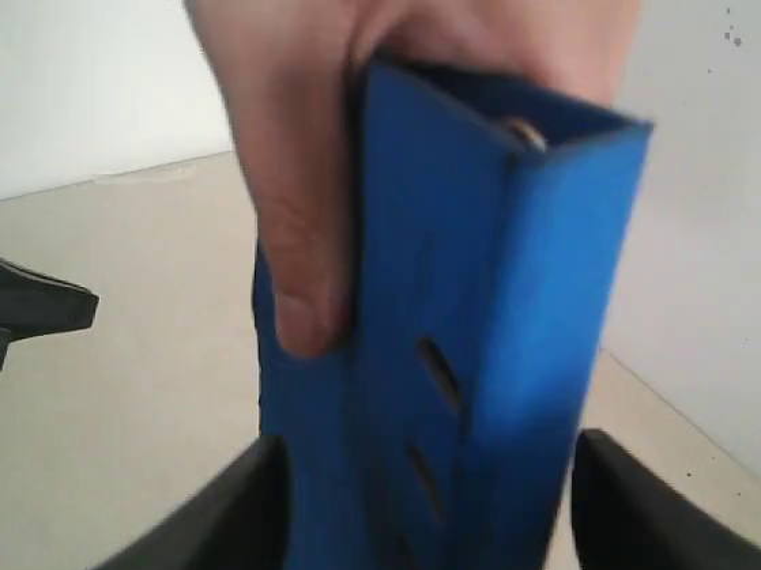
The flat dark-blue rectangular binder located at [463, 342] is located 49 mm from the end effector's fingertips.
